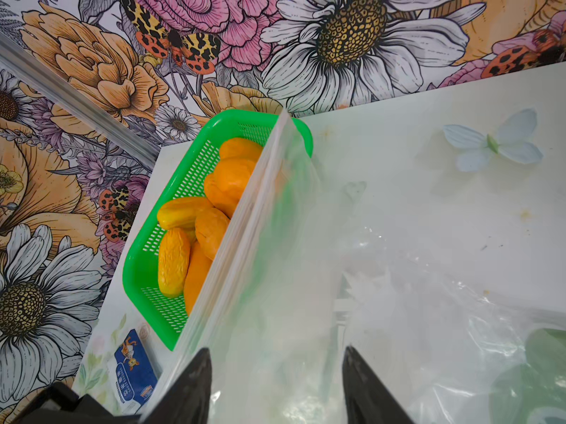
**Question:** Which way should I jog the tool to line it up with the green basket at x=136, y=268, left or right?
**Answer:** Pretty sure it's left.

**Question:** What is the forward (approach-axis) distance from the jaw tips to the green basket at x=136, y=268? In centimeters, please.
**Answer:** 29.4cm more.

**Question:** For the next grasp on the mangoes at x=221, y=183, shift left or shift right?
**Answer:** Pretty sure it's left.

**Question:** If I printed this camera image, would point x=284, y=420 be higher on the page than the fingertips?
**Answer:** No.

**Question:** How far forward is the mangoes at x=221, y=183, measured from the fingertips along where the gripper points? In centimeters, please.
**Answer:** 31.3cm forward.

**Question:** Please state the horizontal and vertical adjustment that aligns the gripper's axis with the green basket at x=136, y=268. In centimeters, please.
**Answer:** It's 26.4cm left and 18.3cm down in the gripper's frame.

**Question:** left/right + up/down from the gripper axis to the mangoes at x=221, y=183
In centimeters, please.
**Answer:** To center the mangoes at x=221, y=183 on the tool axis, the gripper moves 9.4cm left and 3.4cm down.

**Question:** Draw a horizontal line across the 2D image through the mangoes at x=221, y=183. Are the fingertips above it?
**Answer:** No.

